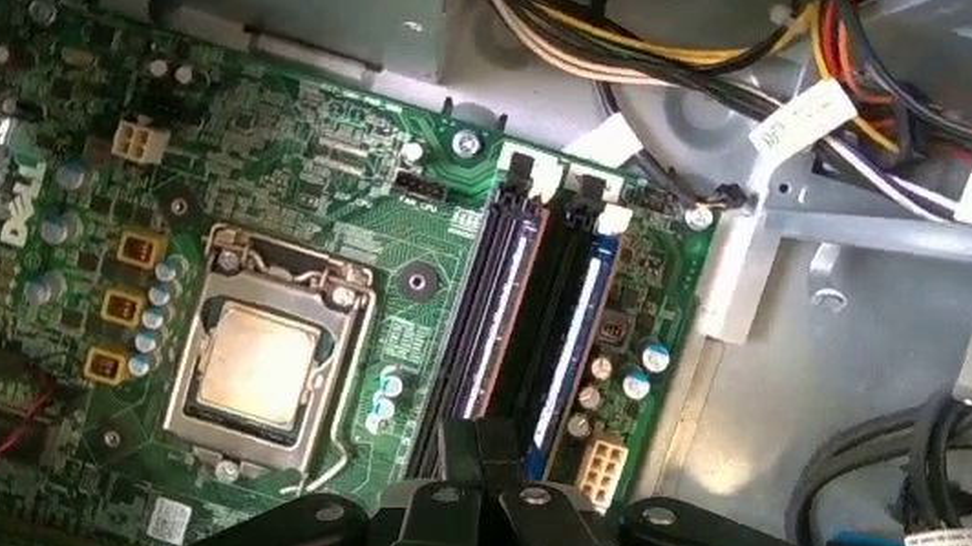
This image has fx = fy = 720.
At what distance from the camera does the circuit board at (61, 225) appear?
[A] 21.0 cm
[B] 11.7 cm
[A] 21.0 cm
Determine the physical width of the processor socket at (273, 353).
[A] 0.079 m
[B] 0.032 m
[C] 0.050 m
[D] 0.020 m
[C] 0.050 m
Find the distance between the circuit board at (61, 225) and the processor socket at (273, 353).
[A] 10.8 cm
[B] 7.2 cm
[B] 7.2 cm
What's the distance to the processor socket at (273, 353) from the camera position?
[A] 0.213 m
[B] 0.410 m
[A] 0.213 m
